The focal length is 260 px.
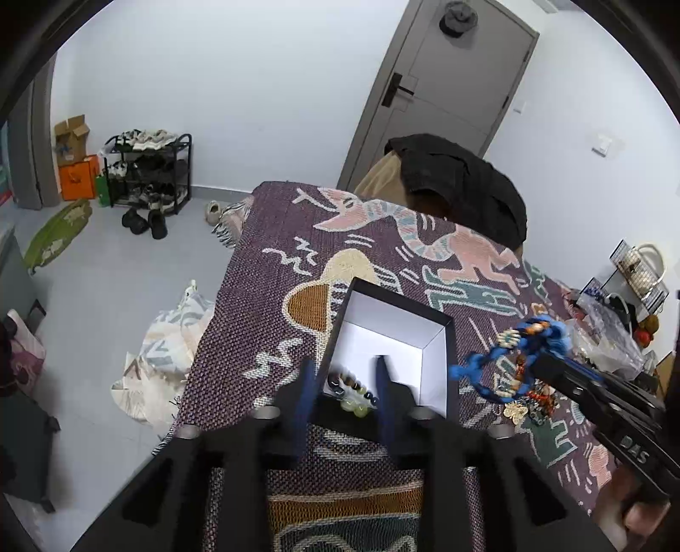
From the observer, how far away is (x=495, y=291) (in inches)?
16.48

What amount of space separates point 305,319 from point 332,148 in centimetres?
151.9

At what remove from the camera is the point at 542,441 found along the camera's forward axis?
0.732ft

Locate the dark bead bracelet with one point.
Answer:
[351, 393]

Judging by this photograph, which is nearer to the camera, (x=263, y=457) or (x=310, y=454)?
(x=263, y=457)

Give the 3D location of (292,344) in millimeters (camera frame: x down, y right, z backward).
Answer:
(44, -45, -232)

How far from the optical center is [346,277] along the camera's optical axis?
1.040 feet

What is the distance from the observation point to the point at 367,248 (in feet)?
1.24

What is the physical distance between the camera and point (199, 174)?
1.45 meters

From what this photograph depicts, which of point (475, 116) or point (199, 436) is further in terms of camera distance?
point (475, 116)

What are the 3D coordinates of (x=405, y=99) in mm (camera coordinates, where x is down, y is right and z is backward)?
(-1171, 378, -1205)

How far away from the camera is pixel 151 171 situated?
1161mm

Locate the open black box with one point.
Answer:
(451, 365)

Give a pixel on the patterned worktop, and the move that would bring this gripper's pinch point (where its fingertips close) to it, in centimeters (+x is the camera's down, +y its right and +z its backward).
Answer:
[272, 306], offset (-2.4, -6.8, -11.9)

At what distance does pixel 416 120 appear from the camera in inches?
51.72

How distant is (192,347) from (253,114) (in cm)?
148.0

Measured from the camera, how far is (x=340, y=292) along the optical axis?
0.972 feet

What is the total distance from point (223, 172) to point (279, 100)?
60.5 cm

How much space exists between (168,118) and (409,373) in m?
1.88

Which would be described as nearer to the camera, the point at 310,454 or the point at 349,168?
the point at 310,454
